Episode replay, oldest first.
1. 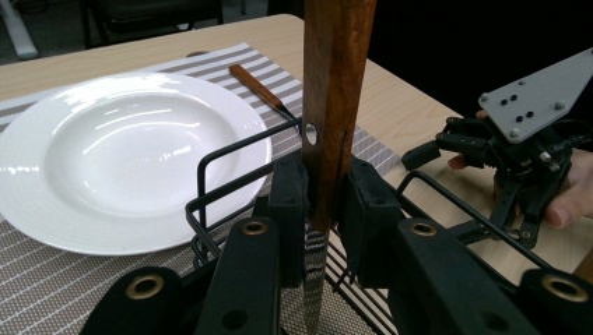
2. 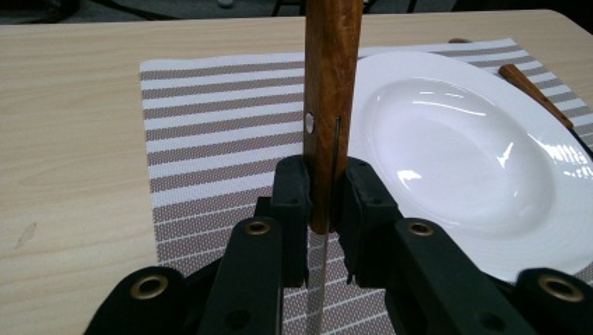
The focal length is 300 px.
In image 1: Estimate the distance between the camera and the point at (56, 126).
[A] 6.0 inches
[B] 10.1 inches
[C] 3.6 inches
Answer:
B
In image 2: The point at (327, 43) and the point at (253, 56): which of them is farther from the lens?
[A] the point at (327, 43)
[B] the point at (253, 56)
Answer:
B
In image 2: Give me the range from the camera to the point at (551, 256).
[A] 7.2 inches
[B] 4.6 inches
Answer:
A
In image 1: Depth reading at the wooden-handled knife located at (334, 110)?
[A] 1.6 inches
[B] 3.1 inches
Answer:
B
